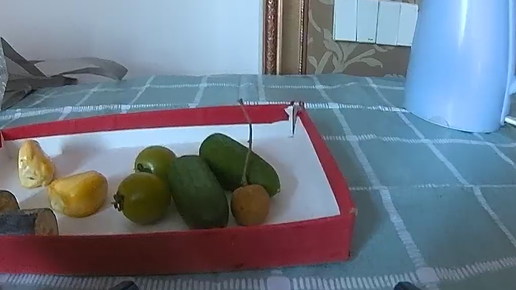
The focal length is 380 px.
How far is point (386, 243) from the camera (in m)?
0.24
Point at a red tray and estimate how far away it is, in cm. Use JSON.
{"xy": [312, 183], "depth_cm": 29.6}
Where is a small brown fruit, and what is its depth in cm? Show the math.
Location: (250, 201)
Opposite edges: (230, 205), (269, 205)
Apparent size = 269 - 230 = 39 px
True size ≈ 2.5 cm
Distance = focal length * true size / apparent size = 380 * 2.5 / 39 = 24.4 cm
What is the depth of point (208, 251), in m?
0.20
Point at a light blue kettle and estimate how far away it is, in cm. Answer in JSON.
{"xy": [462, 79], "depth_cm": 41.8}
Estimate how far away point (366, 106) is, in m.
0.49
